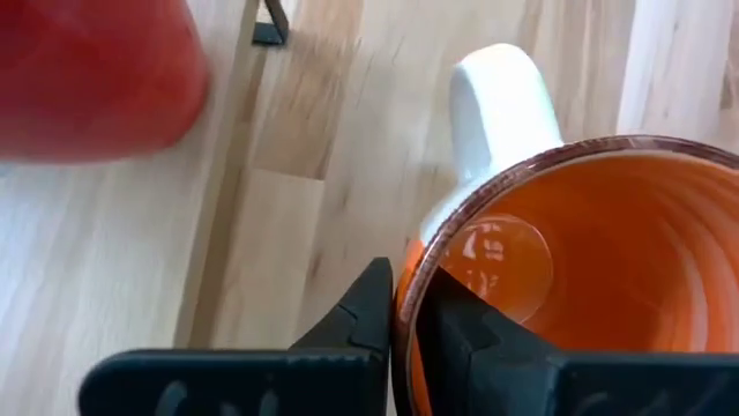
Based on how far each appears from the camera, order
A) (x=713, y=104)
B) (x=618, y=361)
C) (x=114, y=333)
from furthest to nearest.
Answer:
(x=713, y=104) > (x=114, y=333) > (x=618, y=361)

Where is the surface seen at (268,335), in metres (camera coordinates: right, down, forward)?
(-0.050, 0.060, 0.180)

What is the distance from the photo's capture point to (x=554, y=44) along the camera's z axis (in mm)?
182

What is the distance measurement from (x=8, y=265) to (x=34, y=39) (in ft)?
0.37

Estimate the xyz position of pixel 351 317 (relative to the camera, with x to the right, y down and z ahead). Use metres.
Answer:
(-0.004, 0.020, 0.070)

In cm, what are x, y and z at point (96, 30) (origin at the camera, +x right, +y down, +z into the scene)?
(-6.4, -4.2, 8.6)

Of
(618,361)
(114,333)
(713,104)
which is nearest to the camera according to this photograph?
(618,361)

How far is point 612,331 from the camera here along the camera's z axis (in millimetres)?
115

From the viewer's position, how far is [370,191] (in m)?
0.18

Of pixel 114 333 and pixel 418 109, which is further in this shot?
pixel 418 109

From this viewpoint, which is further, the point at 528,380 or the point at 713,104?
the point at 713,104

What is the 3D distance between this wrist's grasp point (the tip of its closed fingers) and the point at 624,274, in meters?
0.07

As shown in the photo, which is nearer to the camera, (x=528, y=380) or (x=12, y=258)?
(x=528, y=380)

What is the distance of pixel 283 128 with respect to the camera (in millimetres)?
187

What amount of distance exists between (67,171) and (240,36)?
0.09 meters

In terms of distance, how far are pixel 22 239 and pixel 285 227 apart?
0.10 metres

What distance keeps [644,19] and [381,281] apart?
19.5 centimetres

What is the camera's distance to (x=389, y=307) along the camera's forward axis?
75mm

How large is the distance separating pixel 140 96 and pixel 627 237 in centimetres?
14.9

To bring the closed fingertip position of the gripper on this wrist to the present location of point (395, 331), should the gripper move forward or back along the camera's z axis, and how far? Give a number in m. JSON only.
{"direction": "back", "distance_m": 0.034}

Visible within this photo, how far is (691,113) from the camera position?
175 millimetres

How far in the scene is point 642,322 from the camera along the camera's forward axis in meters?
0.11

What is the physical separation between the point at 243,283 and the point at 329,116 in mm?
93

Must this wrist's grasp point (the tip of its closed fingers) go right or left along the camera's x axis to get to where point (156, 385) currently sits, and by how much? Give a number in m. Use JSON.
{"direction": "left", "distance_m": 0.030}

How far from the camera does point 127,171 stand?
0.466 ft

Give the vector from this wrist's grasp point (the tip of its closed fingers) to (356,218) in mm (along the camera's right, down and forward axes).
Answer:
(-18, -15, 72)

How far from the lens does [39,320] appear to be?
0.459ft
